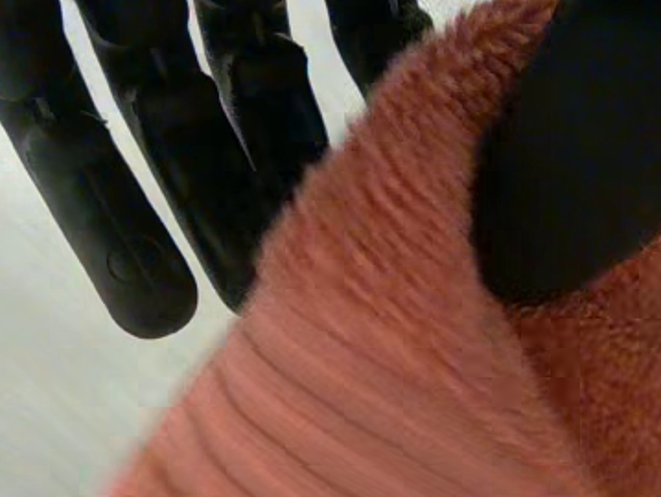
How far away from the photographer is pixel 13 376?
50.7 cm

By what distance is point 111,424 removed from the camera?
0.500m

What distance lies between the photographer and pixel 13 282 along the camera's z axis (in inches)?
21.13

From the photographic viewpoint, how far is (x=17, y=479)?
47.6 cm

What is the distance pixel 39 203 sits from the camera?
0.568 m

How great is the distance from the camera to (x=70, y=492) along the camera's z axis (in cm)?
47.6

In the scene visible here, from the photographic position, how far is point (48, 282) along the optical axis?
54.0 centimetres

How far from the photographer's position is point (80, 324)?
52.8 centimetres
